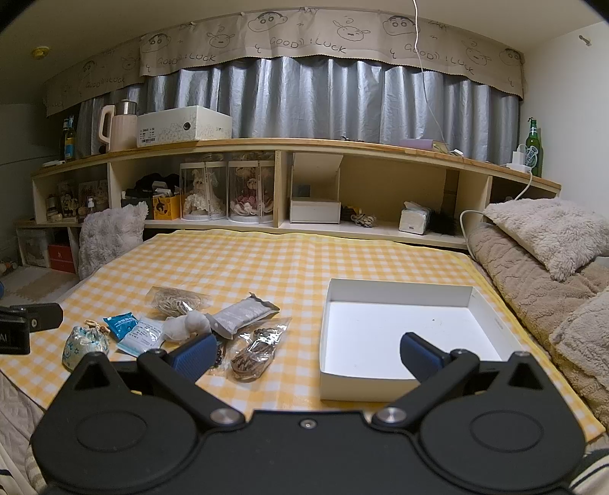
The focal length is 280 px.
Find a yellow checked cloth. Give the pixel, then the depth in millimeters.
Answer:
(267,263), 710 millimeters

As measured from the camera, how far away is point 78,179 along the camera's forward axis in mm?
1126

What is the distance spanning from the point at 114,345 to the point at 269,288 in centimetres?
34.1

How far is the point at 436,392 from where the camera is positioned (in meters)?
0.064

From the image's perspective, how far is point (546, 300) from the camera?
44.1 cm

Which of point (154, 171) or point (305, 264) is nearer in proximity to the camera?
point (305, 264)

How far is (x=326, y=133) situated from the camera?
1077mm

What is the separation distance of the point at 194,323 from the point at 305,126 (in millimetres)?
953

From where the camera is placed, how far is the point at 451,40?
81.7 cm

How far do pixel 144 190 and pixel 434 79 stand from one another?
1.293 meters

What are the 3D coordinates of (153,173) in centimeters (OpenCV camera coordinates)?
(-64.2, -37.2, 98.8)

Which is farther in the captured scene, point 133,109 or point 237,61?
point 237,61

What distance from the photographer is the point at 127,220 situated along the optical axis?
83.0cm

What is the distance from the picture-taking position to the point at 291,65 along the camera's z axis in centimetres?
95.6

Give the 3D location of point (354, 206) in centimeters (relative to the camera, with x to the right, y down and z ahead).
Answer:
(16.9, -22.8, 108.1)

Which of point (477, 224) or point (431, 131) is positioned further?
point (431, 131)

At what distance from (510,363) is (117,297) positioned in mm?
635

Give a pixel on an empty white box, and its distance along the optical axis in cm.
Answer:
[368, 336], 46.5 cm

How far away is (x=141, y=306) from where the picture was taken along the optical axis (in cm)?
48.5
